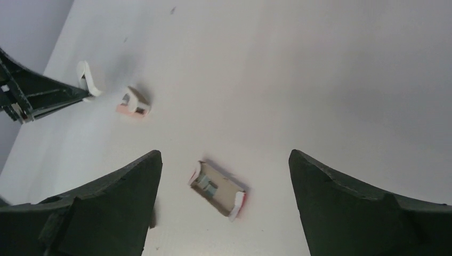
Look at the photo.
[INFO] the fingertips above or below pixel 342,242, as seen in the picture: above
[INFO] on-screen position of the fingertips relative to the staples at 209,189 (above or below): above
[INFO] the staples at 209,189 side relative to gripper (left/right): left
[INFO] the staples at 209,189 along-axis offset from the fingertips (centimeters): 4.2
